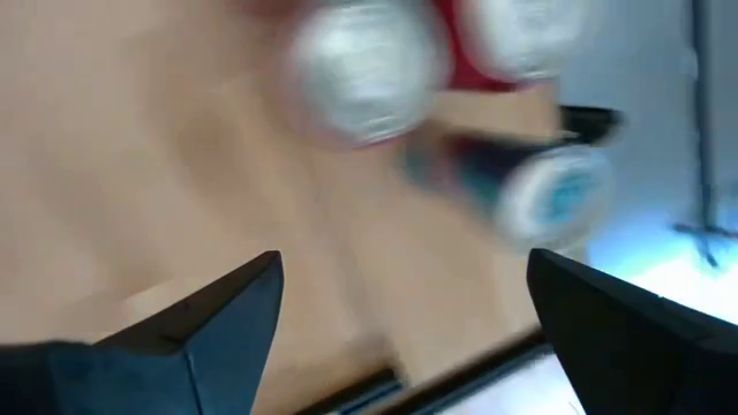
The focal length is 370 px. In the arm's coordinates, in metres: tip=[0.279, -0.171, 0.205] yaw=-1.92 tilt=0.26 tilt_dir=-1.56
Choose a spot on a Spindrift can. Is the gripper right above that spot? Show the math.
Spindrift can: at (367, 55)
Where the gripper would land: (319, 164)
Gap right in the picture ≈ 0.006 m
Gap up in the picture ≈ 0.067 m
Picture right, in the arm's axes = (cos(yaw), sin(yaw)) = (cos(-1.92), sin(-1.92)) = (-0.342, -0.940)
Picture up, in the arm's axes = (-sin(yaw), cos(yaw)) = (0.940, -0.342)
Move = gap right × picture right + gap up × picture up = 0.006 × (-0.342, -0.940) + 0.067 × (0.940, -0.342) = (0.061, -0.029) m
Goal = tip + move = (0.279, -0.171) + (0.061, -0.029) = (0.340, -0.200) m
Distance to move = √(0.061² + (-0.029)²) = 0.068 m
Lined up (within 0.02 m)? 0.068 ≥ 0.02, so no
